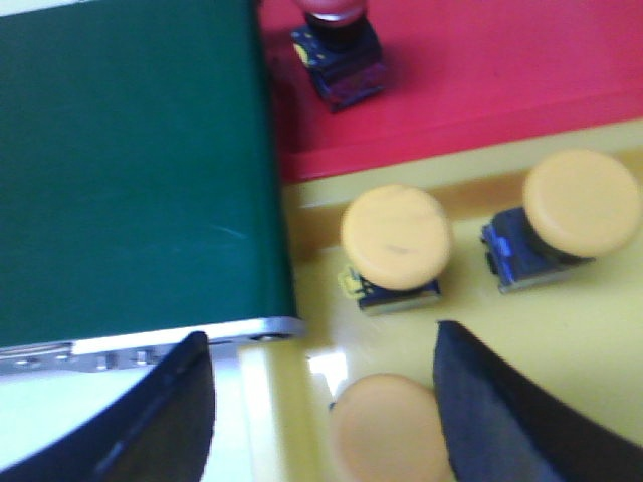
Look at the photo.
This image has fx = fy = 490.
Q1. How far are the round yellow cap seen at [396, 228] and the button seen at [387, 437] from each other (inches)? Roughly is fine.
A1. 3 inches

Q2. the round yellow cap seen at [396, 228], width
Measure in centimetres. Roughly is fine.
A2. 4 centimetres

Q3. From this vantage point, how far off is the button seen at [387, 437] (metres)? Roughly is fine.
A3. 0.15 metres

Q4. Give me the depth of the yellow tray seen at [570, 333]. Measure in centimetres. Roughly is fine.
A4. 23 centimetres

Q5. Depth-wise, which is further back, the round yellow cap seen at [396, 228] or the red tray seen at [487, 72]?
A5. The red tray

